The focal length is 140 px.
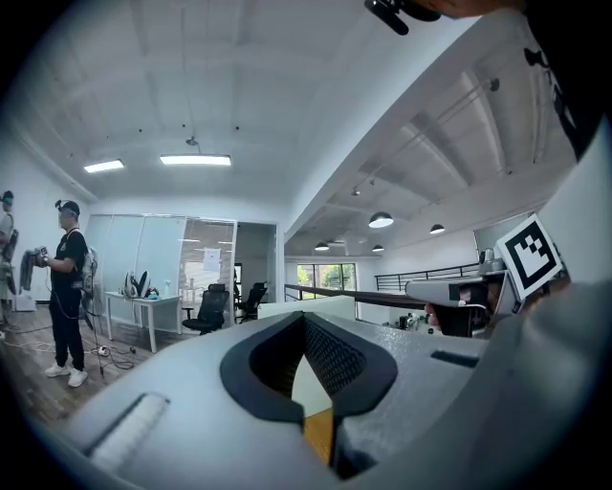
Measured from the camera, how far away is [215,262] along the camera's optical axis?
256.9 centimetres

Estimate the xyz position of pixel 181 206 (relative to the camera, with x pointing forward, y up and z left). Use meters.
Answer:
(2.526, 0.784, 2.601)

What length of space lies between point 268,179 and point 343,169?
2538mm

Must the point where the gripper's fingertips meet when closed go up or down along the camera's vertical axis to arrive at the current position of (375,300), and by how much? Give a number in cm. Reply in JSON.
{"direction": "down", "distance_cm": 33.0}

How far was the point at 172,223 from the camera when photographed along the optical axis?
2.402 metres

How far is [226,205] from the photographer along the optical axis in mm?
2881

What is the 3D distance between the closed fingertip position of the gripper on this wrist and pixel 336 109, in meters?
2.086

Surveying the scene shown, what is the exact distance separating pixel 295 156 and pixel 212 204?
2.025 m

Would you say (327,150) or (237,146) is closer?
(327,150)

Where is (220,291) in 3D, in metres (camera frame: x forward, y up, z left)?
(2.300, -0.867, 1.455)

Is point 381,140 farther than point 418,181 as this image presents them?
No

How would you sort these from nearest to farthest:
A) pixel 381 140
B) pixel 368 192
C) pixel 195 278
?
1. pixel 381 140
2. pixel 195 278
3. pixel 368 192

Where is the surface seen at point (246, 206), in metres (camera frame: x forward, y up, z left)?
(3.021, 0.805, 1.237)

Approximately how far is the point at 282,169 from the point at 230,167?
120.9 cm

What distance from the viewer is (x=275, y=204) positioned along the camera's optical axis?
325.4cm

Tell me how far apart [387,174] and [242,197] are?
3.669m

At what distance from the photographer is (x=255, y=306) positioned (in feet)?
10.754

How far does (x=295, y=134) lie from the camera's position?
2325 millimetres

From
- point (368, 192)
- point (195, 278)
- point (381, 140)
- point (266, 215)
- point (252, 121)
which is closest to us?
point (381, 140)

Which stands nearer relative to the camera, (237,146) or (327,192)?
(327,192)

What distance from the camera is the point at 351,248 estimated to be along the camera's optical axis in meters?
5.666

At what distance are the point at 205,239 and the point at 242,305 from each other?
72.18 inches

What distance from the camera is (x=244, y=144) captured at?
2424 millimetres

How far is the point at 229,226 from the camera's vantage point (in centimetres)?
282.8

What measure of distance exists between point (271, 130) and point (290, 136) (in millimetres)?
371

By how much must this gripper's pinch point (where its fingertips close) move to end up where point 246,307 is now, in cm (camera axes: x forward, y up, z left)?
(304.8, -150.1, 134.7)

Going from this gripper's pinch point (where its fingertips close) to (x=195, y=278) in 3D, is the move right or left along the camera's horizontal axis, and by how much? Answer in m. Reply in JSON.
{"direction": "left", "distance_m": 2.058}
